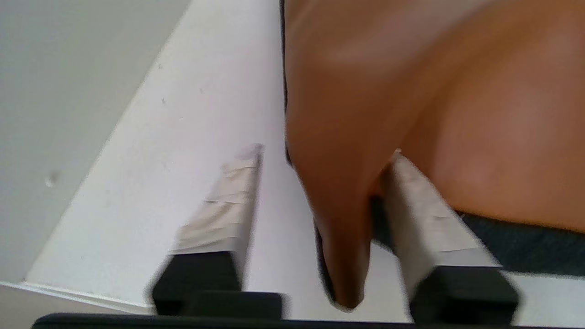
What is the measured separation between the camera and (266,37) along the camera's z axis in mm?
254

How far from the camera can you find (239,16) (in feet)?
0.85
